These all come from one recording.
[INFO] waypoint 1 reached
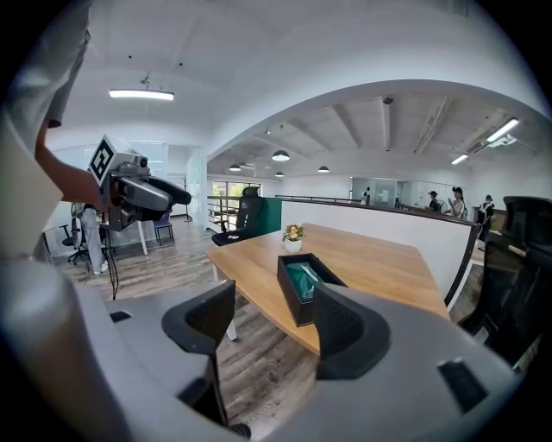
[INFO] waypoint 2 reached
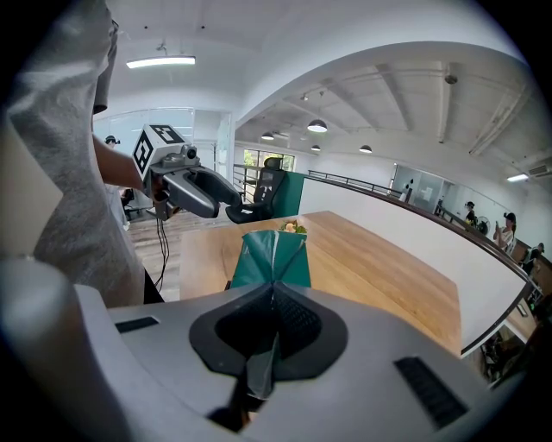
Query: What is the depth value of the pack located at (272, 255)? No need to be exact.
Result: The pack located at (272, 255) sits about 13 cm away.
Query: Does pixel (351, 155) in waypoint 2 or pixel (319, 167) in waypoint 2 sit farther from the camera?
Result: Pixel (319, 167) in waypoint 2, I'd say.
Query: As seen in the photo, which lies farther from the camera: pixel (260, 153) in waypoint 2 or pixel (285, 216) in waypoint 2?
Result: Pixel (260, 153) in waypoint 2, it's more distant.
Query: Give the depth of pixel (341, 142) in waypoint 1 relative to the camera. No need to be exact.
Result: Estimated at 480 cm.
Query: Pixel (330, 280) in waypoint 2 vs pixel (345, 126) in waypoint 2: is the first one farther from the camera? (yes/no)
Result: No.
